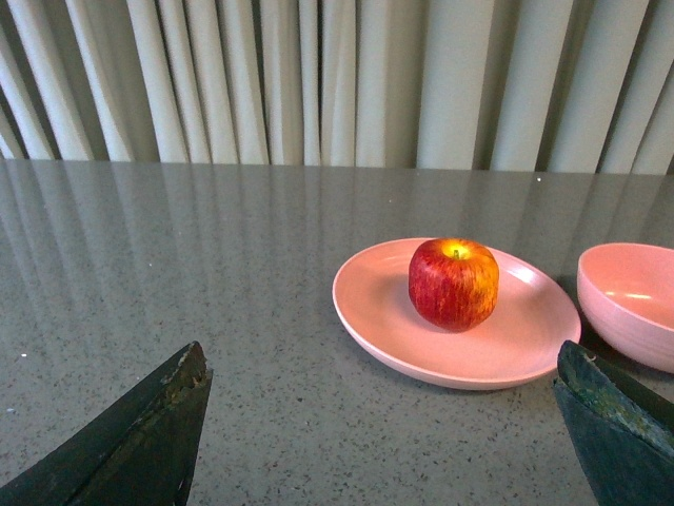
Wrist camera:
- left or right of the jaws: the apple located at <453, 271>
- Right, no doubt.
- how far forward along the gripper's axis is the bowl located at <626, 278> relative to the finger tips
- It's 235 mm.
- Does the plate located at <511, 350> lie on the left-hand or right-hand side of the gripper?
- Confirmed: right.
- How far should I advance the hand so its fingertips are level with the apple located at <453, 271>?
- Around 183 mm forward.
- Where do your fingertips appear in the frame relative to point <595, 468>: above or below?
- The fingertips appear above point <595, 468> in the frame.
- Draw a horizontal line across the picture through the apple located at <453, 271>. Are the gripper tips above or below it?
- In the picture, the gripper tips are below the apple located at <453, 271>.
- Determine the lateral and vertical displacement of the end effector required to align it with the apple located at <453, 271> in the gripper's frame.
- It's 76 mm right and 92 mm down in the gripper's frame.
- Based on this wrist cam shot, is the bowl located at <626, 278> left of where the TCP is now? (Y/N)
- N
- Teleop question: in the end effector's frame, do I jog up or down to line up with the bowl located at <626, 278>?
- In the gripper frame, the vertical direction toward the bowl located at <626, 278> is down.
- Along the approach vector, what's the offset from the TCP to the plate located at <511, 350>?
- About 164 mm along the axis.
